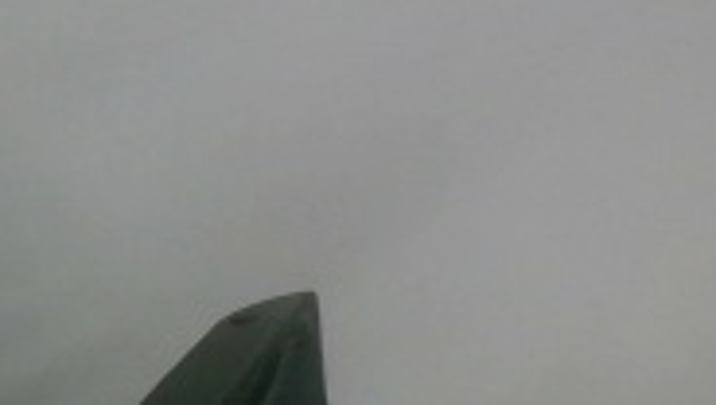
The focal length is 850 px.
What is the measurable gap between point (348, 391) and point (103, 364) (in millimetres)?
58

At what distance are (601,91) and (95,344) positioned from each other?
15.6cm

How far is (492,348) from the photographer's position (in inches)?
8.56

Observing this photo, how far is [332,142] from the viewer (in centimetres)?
23.9

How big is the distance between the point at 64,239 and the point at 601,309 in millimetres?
138

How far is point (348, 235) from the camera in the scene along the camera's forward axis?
0.228m

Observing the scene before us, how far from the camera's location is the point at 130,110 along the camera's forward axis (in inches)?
9.38

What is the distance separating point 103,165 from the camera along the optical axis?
0.760 feet

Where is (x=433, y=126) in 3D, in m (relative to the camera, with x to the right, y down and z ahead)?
(0.022, -0.021, 0.243)

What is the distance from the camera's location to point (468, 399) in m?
0.212

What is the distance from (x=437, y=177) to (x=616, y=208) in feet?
0.172

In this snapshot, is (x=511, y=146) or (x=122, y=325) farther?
(x=511, y=146)

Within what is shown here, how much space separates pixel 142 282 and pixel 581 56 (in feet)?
0.465

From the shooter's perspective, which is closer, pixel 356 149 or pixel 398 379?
pixel 398 379

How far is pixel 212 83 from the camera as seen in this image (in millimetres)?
243

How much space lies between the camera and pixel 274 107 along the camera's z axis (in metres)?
0.242

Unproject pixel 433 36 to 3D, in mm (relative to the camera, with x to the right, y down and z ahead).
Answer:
(23, -48, 255)

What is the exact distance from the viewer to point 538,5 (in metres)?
0.263

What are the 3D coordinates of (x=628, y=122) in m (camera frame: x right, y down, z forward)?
(0.081, -0.024, 0.248)

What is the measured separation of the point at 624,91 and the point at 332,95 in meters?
0.088

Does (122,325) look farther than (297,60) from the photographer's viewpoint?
No
